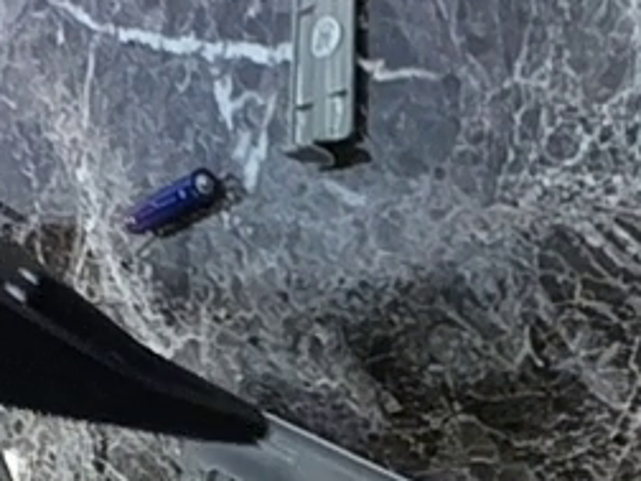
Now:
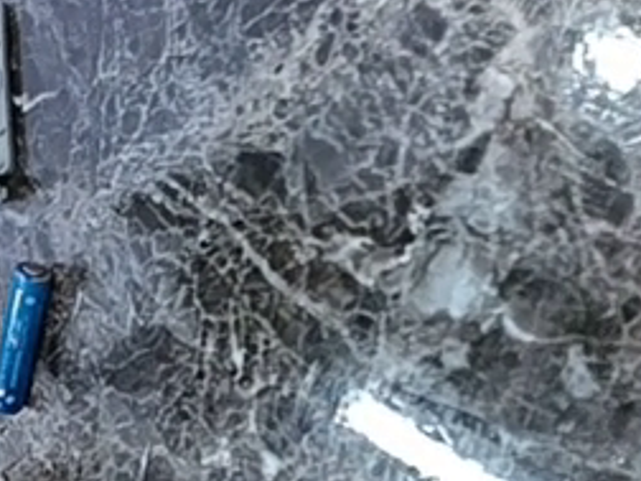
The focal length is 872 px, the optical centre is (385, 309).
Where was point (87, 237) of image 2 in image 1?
[467, 249]
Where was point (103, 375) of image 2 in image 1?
[460, 400]
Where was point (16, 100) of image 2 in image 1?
[363, 63]
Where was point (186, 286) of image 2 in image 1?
[621, 345]
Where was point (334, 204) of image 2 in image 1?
out of view
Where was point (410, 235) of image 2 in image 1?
out of view
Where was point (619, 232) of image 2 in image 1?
out of view
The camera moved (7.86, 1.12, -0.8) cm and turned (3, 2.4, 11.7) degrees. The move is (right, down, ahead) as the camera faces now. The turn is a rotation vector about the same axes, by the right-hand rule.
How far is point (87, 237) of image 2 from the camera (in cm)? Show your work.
Match in image 1: (467, 249)
Lens distortion: too large to triangulate
Depth by eye ≈ 19.8 cm
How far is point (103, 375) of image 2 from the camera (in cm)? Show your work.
Match in image 1: (460, 400)
Lens distortion: too large to triangulate
Depth by eye ≈ 19.4 cm
